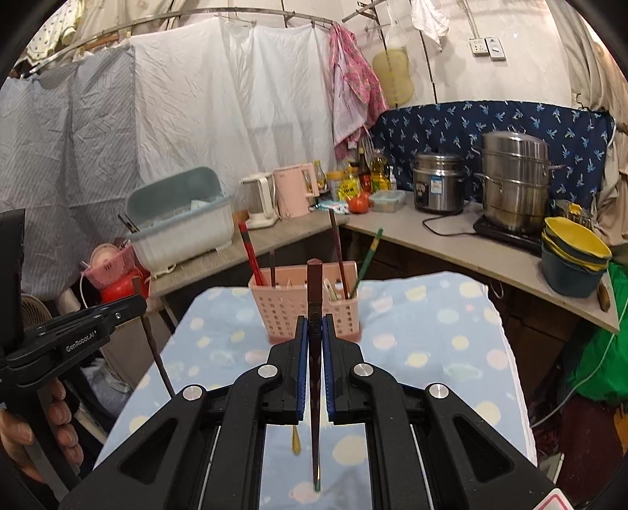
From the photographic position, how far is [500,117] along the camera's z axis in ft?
2.295

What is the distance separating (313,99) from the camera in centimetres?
113.5

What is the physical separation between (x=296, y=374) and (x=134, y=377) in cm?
103.8

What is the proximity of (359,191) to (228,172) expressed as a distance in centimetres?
65.3

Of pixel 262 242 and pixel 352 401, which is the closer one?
pixel 352 401

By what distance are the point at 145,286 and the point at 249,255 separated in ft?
2.081

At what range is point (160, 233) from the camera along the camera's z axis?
68.9cm

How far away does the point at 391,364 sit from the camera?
381 millimetres

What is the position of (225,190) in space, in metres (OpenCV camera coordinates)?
(-0.420, -0.345, 1.049)

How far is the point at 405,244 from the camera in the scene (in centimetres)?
77.0

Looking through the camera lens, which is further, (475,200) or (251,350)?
(475,200)

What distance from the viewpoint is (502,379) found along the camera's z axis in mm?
281

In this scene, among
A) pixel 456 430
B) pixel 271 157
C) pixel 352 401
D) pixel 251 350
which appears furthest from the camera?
pixel 271 157

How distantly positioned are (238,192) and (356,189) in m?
0.583

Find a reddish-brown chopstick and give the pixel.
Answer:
(315, 377)

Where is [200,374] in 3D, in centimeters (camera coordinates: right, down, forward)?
(-23.6, 22.7, 42.0)

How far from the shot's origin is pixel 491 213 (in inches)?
26.55

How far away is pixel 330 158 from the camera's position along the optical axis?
1.315 metres
